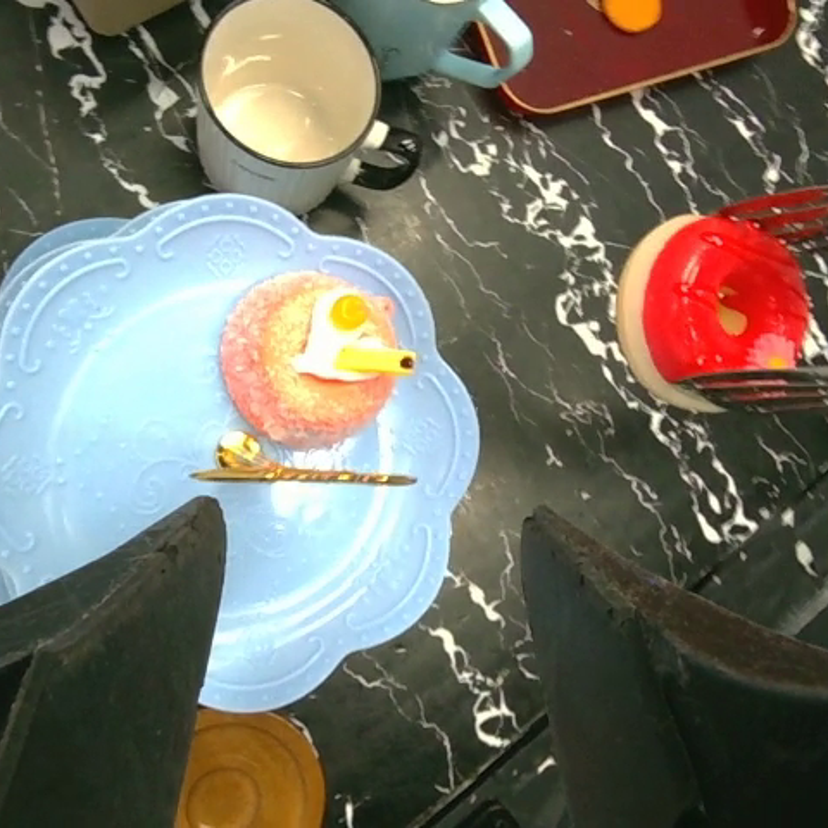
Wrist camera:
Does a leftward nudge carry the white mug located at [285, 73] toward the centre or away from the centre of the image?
away from the centre
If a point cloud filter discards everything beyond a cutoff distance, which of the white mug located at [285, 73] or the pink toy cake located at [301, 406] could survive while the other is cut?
the pink toy cake
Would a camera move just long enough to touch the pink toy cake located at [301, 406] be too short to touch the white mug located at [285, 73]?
yes
